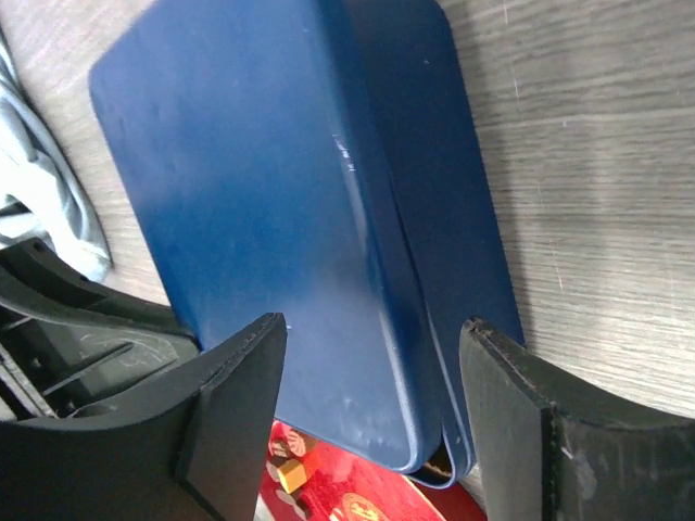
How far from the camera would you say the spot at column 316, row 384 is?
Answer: approx. 7.6 inches
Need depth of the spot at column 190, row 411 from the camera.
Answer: approx. 3.0 inches
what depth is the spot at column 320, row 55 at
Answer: approx. 5.2 inches
